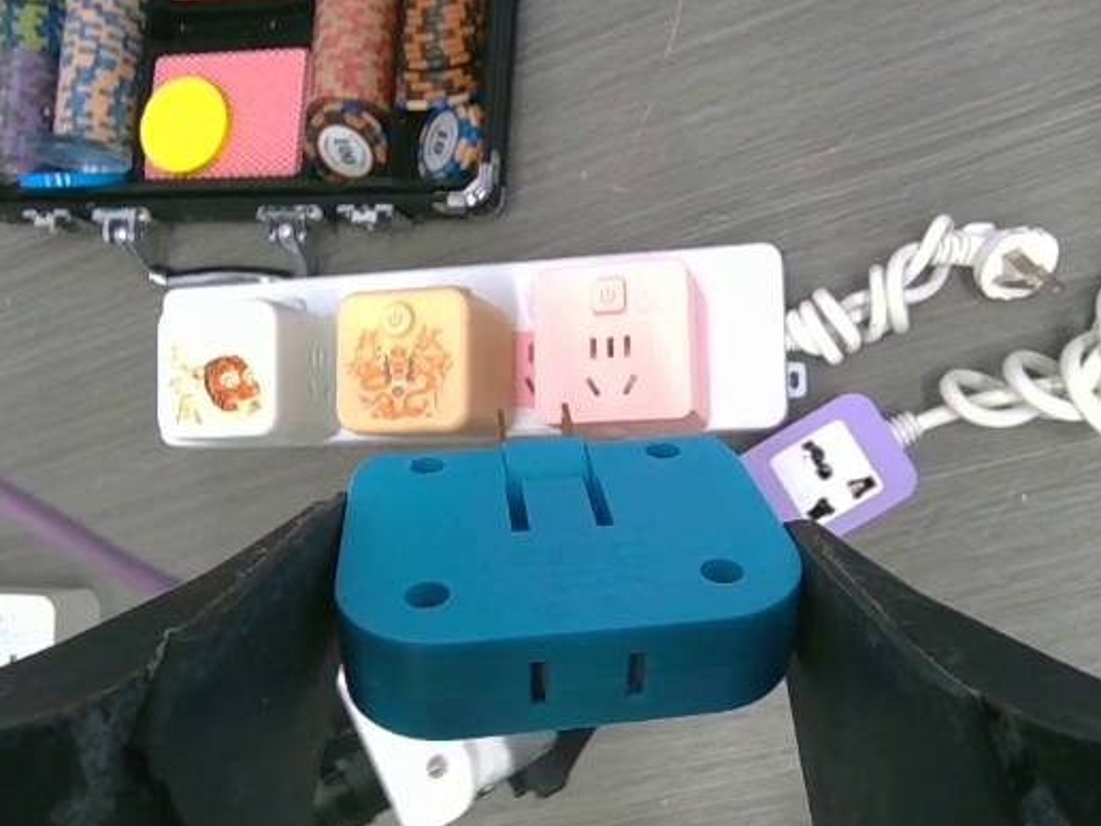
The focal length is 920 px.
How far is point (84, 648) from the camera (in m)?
0.089
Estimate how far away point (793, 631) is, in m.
0.126
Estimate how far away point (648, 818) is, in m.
0.412
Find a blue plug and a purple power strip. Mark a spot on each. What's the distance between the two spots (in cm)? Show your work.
Blue plug: pixel (569, 569), depth ≈ 12.6 cm
Purple power strip: pixel (833, 469), depth ≈ 37.4 cm
Gap across the image ≈ 10.3 cm
Depth gap = 37.4 - 12.6 = 24.8 cm
Total distance = √(gap across the image² + depth gap²) = √(10.3² + 24.8²) = 26.9 cm
